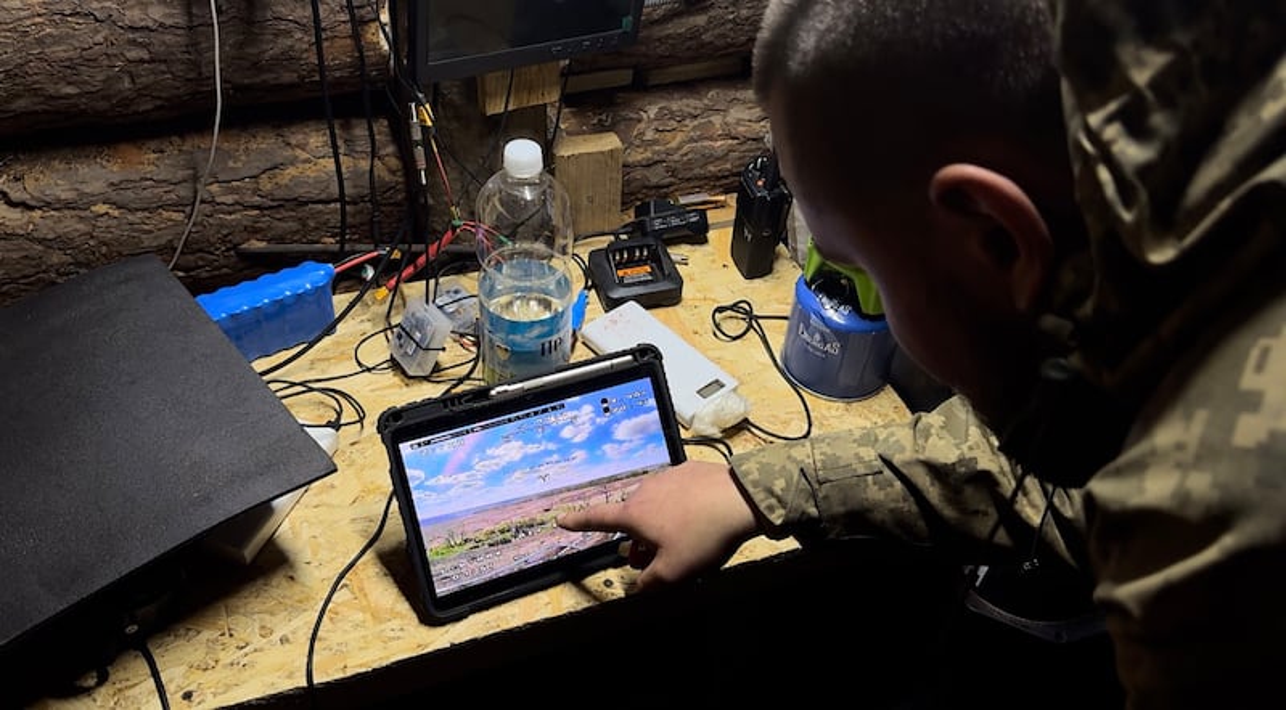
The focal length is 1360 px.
depth excess of the plastic water bottle at x=523, y=267 over the protective tablet case at x=524, y=477 ... 26.3 cm
depth of the spot at x=532, y=500 ... 118.0 cm
3D distance between the protective tablet case at x=524, y=477 and the plastic water bottle at x=523, y=267 ... 33.1 cm
